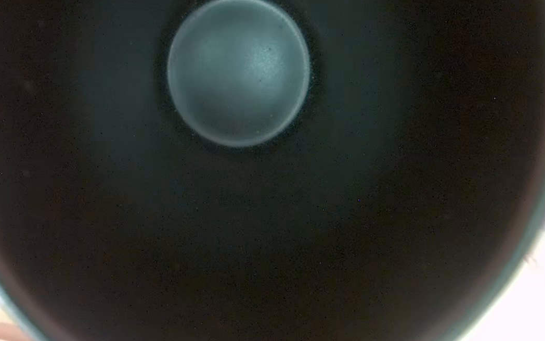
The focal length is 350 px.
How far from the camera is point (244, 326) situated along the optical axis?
75 mm

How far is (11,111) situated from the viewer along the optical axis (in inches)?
2.37

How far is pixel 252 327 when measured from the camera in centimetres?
7.4

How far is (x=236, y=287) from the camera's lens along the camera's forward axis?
0.274ft

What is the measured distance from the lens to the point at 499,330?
197 millimetres

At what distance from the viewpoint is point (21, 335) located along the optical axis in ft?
0.56
